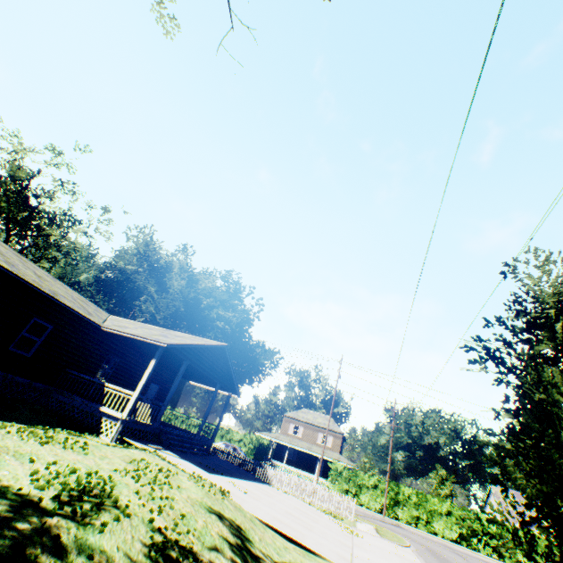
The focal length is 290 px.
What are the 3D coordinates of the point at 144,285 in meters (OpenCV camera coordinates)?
(-30.47, 1.12, 63.04)

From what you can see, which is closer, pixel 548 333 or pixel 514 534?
pixel 514 534

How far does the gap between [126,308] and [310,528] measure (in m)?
64.1

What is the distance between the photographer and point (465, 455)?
7990 cm

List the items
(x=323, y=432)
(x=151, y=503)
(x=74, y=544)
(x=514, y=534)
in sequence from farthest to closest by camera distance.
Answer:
1. (x=323, y=432)
2. (x=151, y=503)
3. (x=74, y=544)
4. (x=514, y=534)

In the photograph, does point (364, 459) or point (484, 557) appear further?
point (364, 459)

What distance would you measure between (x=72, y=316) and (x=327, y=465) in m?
44.4

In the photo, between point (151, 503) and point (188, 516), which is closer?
point (151, 503)

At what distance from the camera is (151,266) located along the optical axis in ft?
226

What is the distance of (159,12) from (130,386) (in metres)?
19.7

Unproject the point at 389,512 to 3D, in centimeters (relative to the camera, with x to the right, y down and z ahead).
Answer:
(1164, 2507, 3099)

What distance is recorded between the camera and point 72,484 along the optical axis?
5.48 metres

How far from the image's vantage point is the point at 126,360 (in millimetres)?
18561

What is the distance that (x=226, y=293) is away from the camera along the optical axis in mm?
68156

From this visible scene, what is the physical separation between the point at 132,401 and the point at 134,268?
58066 mm

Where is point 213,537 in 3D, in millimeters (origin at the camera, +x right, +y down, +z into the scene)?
(-1510, 5682, 6330)

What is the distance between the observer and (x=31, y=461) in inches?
224

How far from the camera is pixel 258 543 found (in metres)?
7.69

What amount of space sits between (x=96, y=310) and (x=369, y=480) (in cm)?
3366

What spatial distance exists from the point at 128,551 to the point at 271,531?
6.89 meters

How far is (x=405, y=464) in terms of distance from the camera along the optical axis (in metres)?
71.3

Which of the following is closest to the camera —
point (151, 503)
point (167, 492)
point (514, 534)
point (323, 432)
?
point (514, 534)

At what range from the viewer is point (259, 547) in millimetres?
7547
